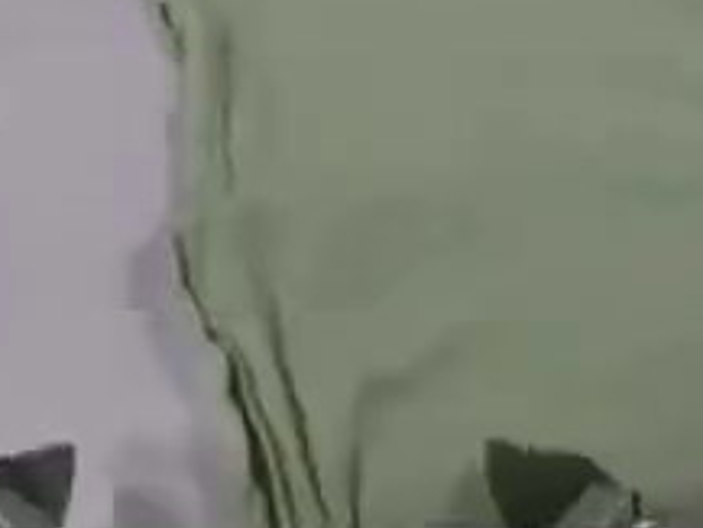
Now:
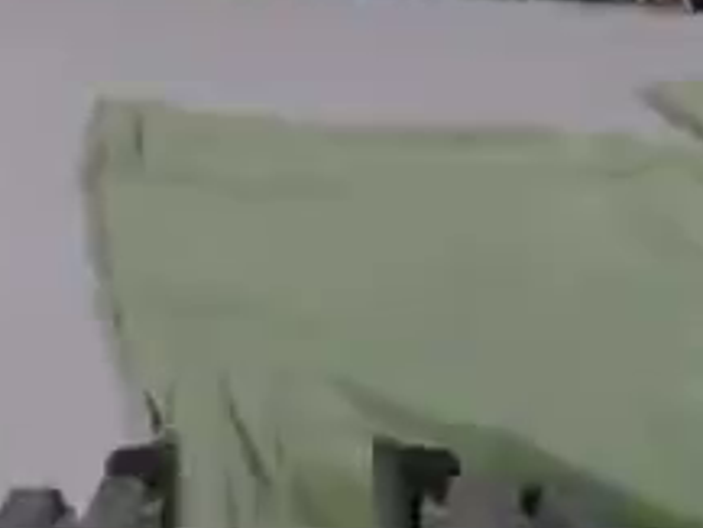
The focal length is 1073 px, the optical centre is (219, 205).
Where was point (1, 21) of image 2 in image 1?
out of view
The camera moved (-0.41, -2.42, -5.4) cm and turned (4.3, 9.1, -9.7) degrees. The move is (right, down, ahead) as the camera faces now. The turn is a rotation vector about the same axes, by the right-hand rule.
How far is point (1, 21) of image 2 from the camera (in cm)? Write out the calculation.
Same point in image 1: out of view, so can't triangulate
Estimated depth ≈ 59.5 cm
